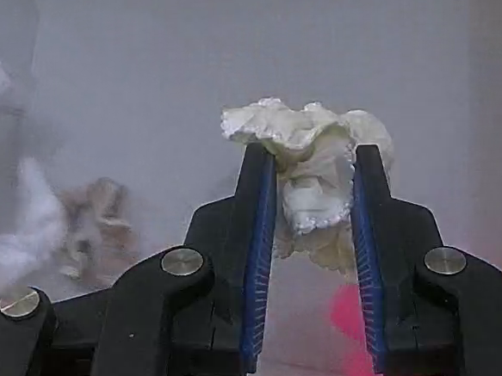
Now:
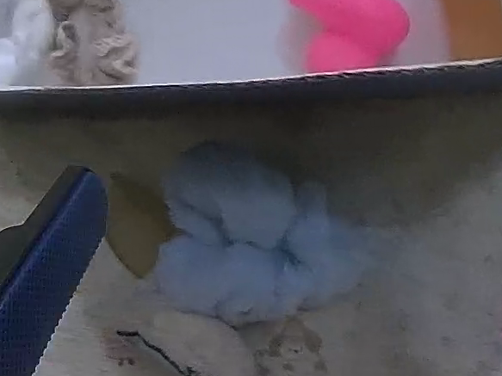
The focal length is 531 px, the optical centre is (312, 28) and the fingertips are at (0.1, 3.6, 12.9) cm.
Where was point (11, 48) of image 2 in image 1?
[19, 247]
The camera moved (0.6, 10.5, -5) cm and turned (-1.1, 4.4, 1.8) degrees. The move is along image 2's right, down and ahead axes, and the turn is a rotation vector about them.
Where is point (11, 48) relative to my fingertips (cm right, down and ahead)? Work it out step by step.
Match in image 1: (19, 247)
Lens distortion: too large to triangulate
Estimated depth ≈ 25.7 cm
Right of the camera ≈ -16.5 cm
Down from the camera ≈ 1.1 cm
Offset = (right, down, depth) − fingertips = (-16.5, 1.1, 25.7) − (0.1, 3.6, 12.9) = (-16.6, -2.5, 12.8) cm
Would closing now pinch that exact spot? no
